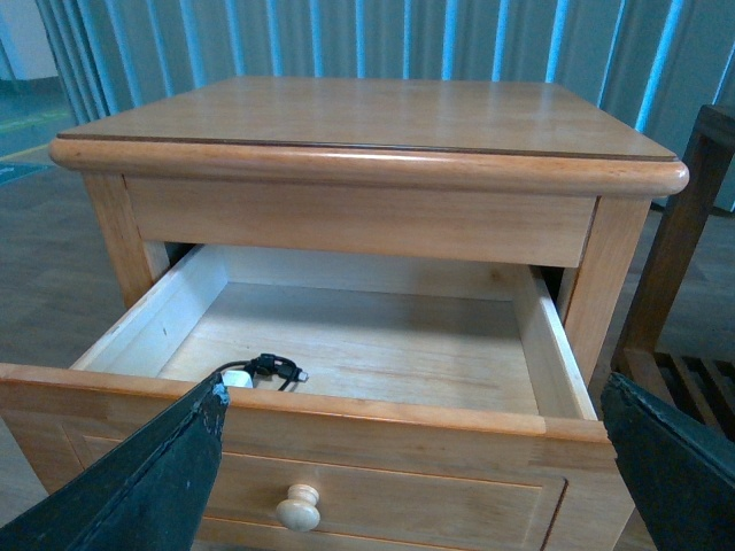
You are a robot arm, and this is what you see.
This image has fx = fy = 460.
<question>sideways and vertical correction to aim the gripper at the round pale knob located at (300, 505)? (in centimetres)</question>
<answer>5 to the left and 17 down</answer>
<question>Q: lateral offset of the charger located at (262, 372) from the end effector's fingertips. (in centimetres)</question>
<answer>10 to the left</answer>
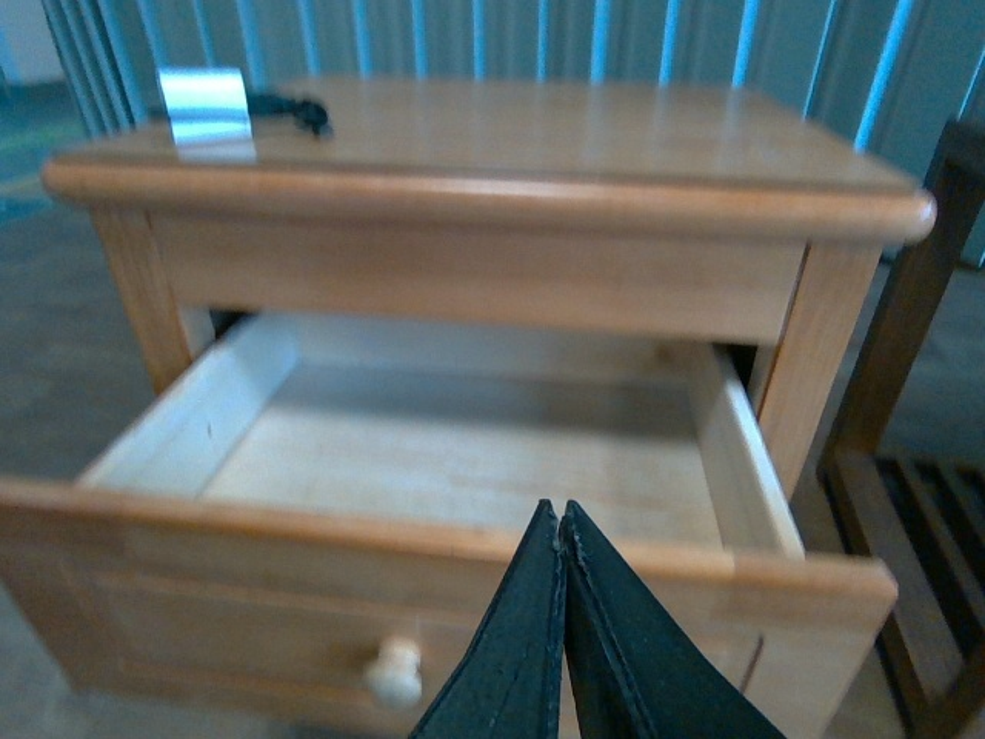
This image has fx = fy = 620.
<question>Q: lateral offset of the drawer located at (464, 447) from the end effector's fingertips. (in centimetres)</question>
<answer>3 to the left</answer>
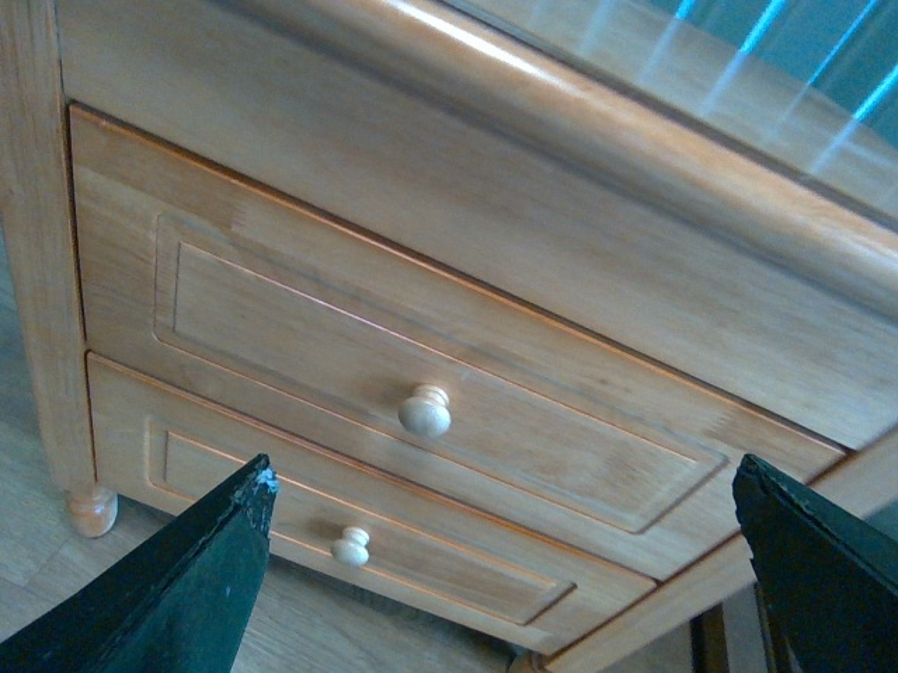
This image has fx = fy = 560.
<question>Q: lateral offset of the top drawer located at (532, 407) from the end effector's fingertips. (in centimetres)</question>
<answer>3 to the right</answer>
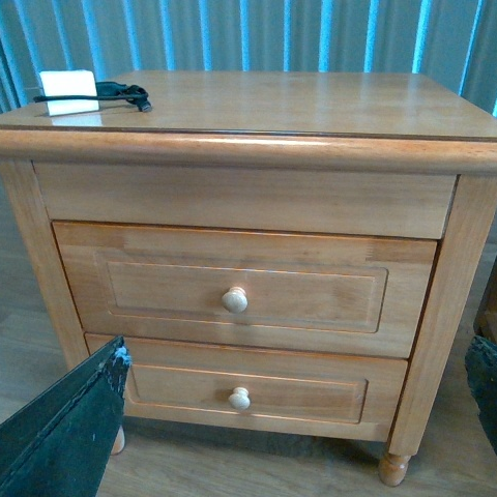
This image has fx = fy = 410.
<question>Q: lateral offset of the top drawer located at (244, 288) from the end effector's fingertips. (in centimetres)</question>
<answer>2 to the left</answer>
